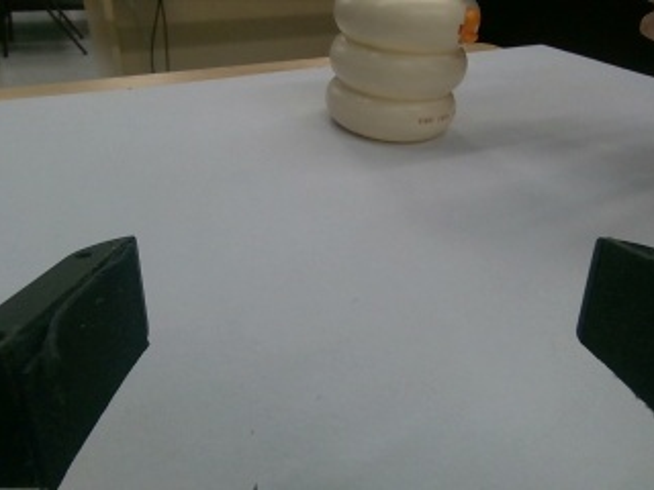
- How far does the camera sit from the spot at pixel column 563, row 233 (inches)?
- About 10.3 inches.
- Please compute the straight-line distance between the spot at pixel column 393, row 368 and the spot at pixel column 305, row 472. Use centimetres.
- Close to 5.3 centimetres.
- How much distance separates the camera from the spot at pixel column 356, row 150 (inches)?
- Roughly 12.9 inches.
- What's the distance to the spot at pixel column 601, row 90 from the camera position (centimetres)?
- Around 49.7 centimetres.
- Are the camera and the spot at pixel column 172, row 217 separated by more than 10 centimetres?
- yes
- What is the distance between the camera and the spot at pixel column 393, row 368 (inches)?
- Around 6.8 inches.
